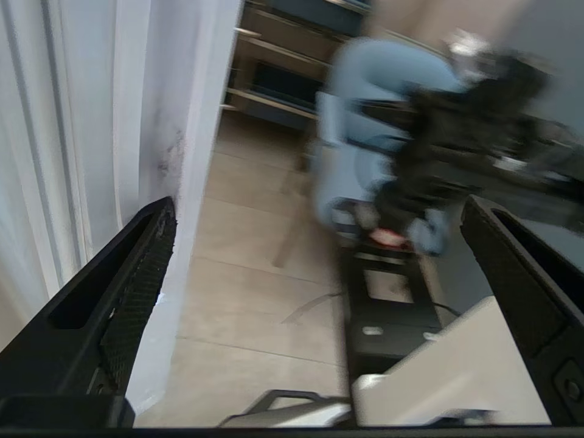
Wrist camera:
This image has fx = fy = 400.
So how far away from us is the spot at [407, 317] in this picture? Report lengths in feet.
=> 1.8 ft
Which one is closer to the lens, the spot at [323, 368] or the spot at [289, 85], in this image?
=> the spot at [323, 368]
What's the z-distance of the spot at [370, 311] from the camera? Report lengths in feet.
=> 1.8 ft
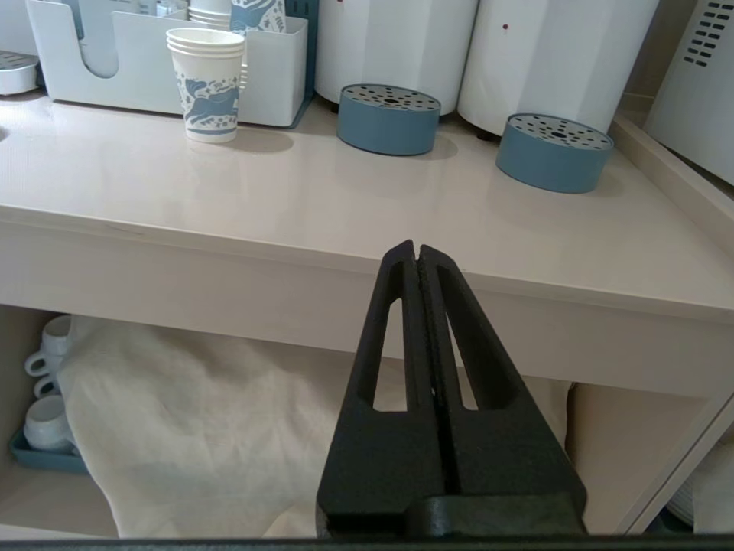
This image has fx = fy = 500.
So how far away from us is the spot at [151, 174] in this picture? Report lengths in feet.
=> 1.5 ft
Which one is closer to the lens, the spot at [226, 431] or the spot at [225, 26], in this image?
=> the spot at [225, 26]
What's the z-distance of the spot at [102, 471] from the camera? Report lengths in feet.
=> 2.2 ft
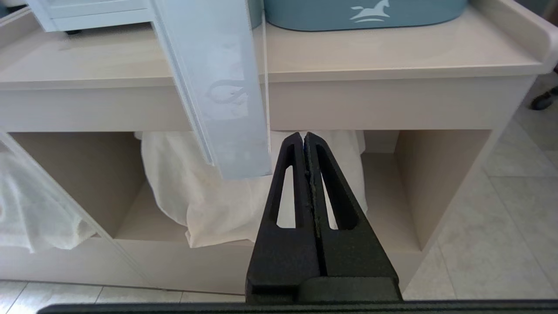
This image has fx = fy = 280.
So how far away from us is the spot at [21, 280] in this picture? Report lengths in feet.
=> 3.7 ft
Which one is closer to the lens, the spot at [163, 150] or the spot at [268, 69], in this image?
=> the spot at [268, 69]
What's the z-distance of the spot at [242, 266] from the camera? Report lengths in feet.
=> 2.7 ft
